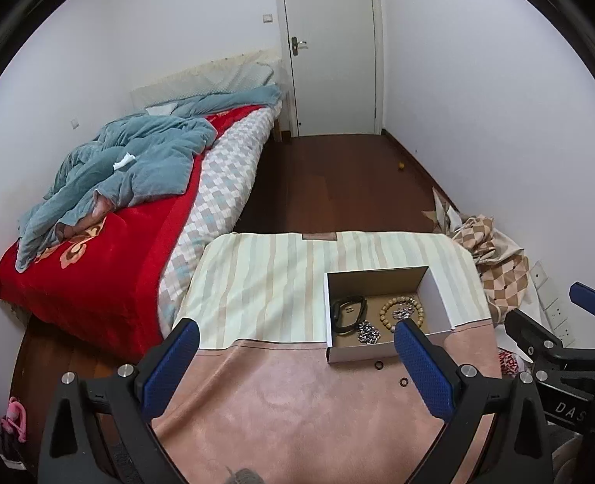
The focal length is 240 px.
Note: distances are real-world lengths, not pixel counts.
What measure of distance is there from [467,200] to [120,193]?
1541 millimetres

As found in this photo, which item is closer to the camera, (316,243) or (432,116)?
(316,243)

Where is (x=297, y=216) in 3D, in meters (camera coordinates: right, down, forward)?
(-0.002, -0.140, 1.299)

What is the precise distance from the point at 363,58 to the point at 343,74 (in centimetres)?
26.2

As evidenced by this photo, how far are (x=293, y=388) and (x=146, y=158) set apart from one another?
789 millimetres

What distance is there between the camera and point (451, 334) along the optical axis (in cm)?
31.7

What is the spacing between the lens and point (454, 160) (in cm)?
109.4

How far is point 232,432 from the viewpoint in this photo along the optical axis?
0.793 feet

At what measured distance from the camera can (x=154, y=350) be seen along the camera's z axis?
0.247 feet

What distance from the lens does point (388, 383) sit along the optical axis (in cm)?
28.1

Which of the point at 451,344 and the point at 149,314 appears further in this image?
the point at 149,314

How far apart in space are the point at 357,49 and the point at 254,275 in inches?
87.71

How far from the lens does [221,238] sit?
1.718ft

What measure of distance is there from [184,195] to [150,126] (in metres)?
0.55

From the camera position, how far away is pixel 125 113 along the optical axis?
1729 millimetres

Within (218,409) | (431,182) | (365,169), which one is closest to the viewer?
(218,409)

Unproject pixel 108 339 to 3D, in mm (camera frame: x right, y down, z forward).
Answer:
(-498, 253, 440)

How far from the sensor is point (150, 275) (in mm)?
395

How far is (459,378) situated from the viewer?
0.193ft

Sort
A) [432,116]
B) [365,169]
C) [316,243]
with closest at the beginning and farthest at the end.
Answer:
[316,243]
[432,116]
[365,169]

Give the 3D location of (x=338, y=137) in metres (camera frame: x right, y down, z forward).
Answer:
(0.406, -1.033, 2.170)

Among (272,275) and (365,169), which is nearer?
(272,275)

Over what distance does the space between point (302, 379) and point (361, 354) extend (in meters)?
0.09
